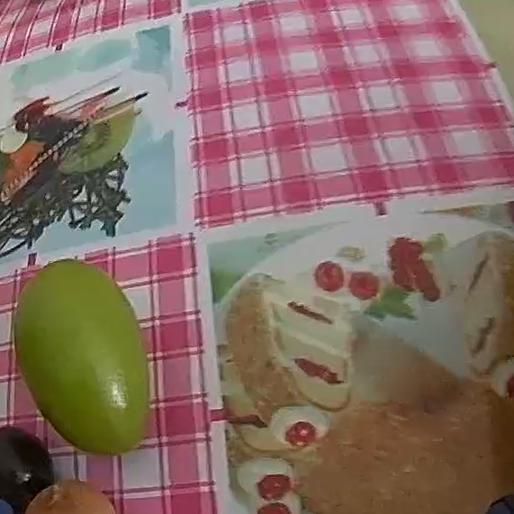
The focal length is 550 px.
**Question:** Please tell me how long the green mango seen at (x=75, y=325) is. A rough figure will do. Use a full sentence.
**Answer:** Along its longest axis, the green mango seen at (x=75, y=325) measures 5 centimeters.

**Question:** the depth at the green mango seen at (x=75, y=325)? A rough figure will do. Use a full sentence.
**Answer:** Measured from the camera, the green mango seen at (x=75, y=325) is 14 centimeters away.

